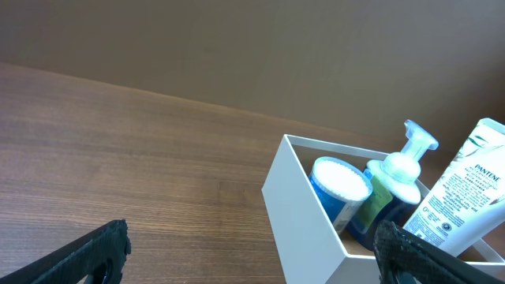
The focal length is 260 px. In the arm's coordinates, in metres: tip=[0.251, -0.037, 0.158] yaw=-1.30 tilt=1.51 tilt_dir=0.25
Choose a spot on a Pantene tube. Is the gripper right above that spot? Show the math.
Pantene tube: at (461, 196)
Where the gripper would land: below the image
Error right in the image: about 0.220 m
Error up in the image: about 0.120 m
Image right, in the arm's axes = (cos(yaw), sin(yaw)) = (cos(-1.30), sin(-1.30)) = (0.267, -0.964)
Image up, in the arm's axes = (-sin(yaw), cos(yaw)) = (0.964, 0.267)
Move = error right * image right + error up * image up = 0.220 * (0.267, -0.964) + 0.120 * (0.964, 0.267) = (0.174, -0.180) m
New position = tip + move = (0.251, -0.037) + (0.174, -0.180) = (0.425, -0.217) m
Length of the move = sqrt(0.174^2 + (-0.180)^2) = 0.250 m
Lined up (within 0.02 m)? 0.250 >= 0.02, so no
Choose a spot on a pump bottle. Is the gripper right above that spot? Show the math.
Pump bottle: at (402, 162)
Where the gripper would land: below the image
Error right in the image: about 0.207 m
Error up in the image: about 0.196 m
Image right, in the arm's axes = (cos(yaw), sin(yaw)) = (cos(-1.30), sin(-1.30)) = (0.267, -0.964)
Image up, in the arm's axes = (-sin(yaw), cos(yaw)) = (0.964, 0.267)
Move = error right * image right + error up * image up = 0.207 * (0.267, -0.964) + 0.196 * (0.964, 0.267) = (0.244, -0.147) m
New position = tip + move = (0.251, -0.037) + (0.244, -0.147) = (0.495, -0.184) m
Length of the move = sqrt(0.244^2 + (-0.147)^2) = 0.285 m
Lined up (within 0.02 m)? 0.285 >= 0.02, so no
